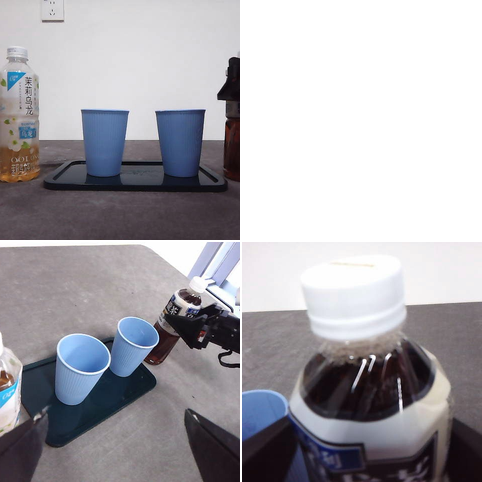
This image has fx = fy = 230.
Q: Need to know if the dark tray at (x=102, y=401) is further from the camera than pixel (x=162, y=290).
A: nope
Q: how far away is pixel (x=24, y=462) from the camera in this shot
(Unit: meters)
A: Around 0.097 meters.
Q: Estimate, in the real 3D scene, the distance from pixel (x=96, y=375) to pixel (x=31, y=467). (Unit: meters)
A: approx 0.230 meters
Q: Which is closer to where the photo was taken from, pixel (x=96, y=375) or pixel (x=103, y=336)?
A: Pixel (x=96, y=375), I think.
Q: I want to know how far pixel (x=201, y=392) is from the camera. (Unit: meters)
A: 0.544 meters from the camera.
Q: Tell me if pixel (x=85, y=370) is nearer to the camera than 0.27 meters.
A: nope
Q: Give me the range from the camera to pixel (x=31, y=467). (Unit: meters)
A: It's about 0.103 meters away.
